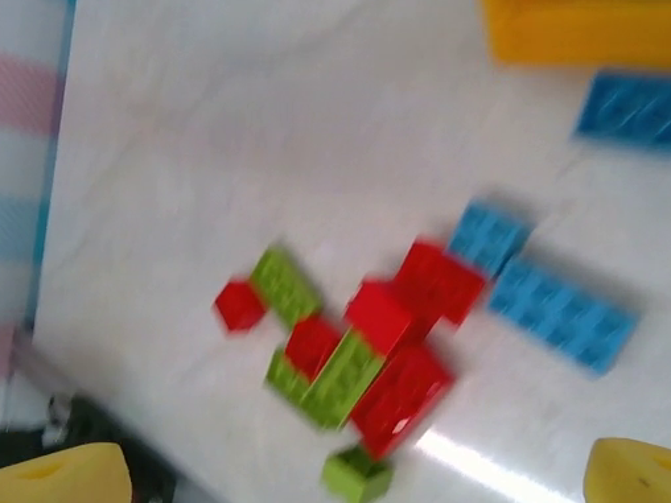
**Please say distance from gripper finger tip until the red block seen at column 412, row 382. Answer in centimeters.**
Roughly 20.4 centimeters.

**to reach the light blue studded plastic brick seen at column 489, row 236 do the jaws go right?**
Yes.

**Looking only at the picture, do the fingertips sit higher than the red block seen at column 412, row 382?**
No.

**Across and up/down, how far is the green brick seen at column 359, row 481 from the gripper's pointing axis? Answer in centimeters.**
Right: 0.6 centimeters / down: 17.0 centimeters.

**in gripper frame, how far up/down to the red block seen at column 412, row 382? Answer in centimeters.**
Down: 11.1 centimeters.

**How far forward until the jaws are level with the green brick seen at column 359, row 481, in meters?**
Roughly 0.149 meters.

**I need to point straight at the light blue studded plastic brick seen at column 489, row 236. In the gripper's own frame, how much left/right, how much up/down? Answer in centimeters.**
Right: 7.1 centimeters / down: 2.9 centimeters.

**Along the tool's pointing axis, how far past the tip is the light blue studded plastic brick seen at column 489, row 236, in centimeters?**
Roughly 18.1 centimeters.

